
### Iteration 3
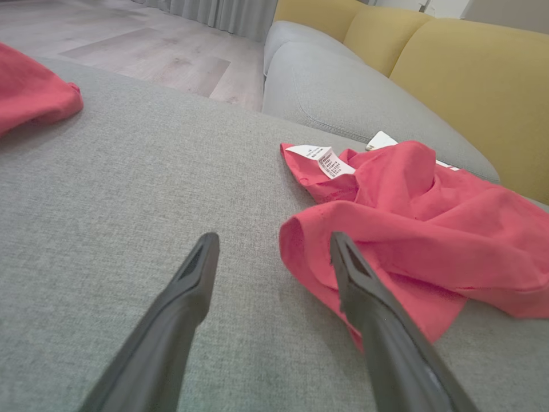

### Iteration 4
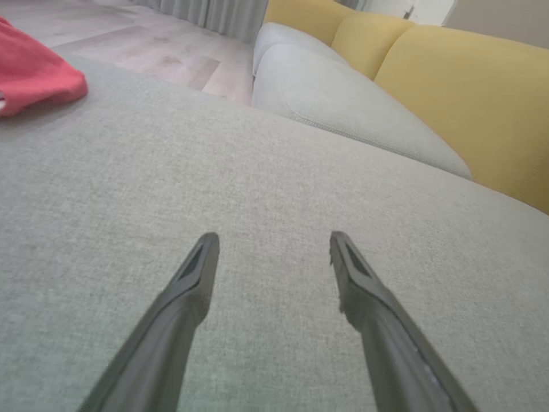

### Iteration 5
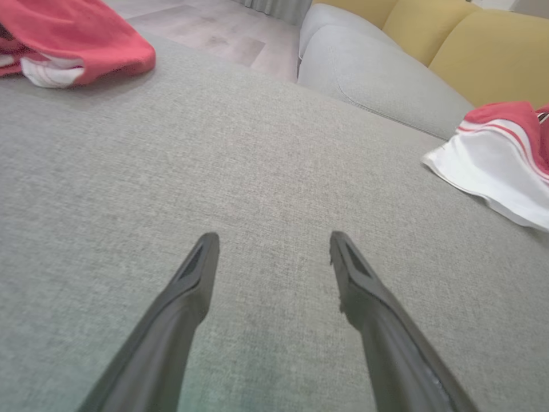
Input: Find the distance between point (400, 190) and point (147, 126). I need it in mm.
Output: My estimate is 201 millimetres.
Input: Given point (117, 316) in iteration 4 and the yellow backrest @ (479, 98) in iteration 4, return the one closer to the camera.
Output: Point (117, 316) in iteration 4 is nearer the lens.
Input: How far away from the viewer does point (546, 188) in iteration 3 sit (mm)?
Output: It's 626 millimetres away.
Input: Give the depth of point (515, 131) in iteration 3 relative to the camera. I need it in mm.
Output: Approximately 719 millimetres.
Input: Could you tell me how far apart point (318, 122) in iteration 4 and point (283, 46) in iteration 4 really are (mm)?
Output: I get 916 millimetres.
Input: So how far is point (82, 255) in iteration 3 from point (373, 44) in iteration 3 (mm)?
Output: That's roughly 2070 millimetres.
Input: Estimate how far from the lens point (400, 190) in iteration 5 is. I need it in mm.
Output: 234 millimetres, roughly.
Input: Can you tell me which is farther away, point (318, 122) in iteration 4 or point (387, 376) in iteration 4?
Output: Point (318, 122) in iteration 4, it's more distant.
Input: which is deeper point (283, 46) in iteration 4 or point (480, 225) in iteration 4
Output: Point (283, 46) in iteration 4 is further.
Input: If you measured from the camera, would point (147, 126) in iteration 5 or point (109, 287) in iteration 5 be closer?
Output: Pretty sure it's point (109, 287) in iteration 5.
